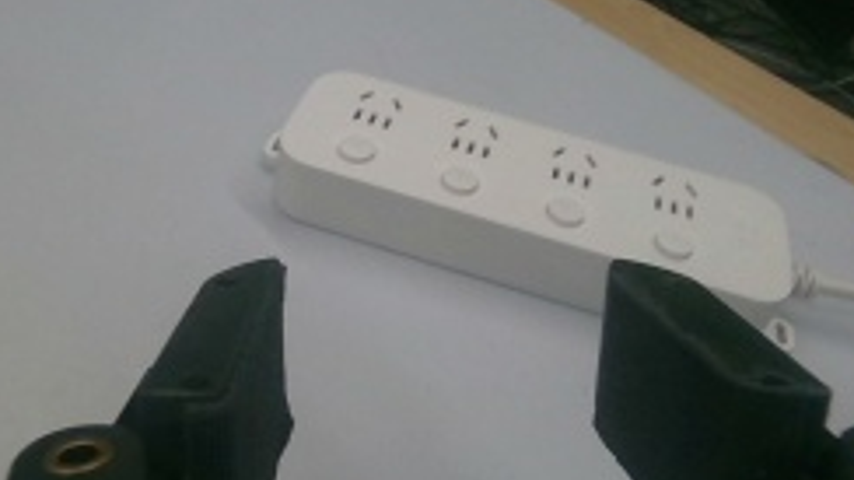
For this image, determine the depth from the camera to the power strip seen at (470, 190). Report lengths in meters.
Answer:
Roughly 0.288 meters from the viewpoint.
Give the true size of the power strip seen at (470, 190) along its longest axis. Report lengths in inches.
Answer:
around 7.9 inches
